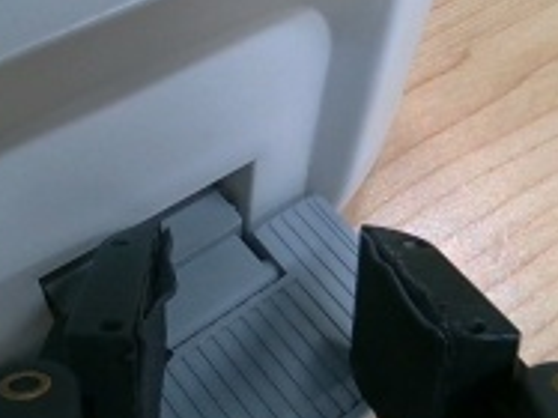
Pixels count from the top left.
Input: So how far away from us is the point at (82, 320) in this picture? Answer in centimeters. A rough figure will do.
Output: 7 cm
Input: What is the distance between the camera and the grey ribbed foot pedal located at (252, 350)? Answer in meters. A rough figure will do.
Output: 0.10 m
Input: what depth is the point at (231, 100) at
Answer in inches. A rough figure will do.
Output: 4 in
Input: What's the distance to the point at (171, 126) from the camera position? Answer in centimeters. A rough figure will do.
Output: 9 cm
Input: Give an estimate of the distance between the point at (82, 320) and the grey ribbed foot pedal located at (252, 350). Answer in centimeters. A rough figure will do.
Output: 4 cm
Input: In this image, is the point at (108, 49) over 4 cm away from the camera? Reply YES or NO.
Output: YES
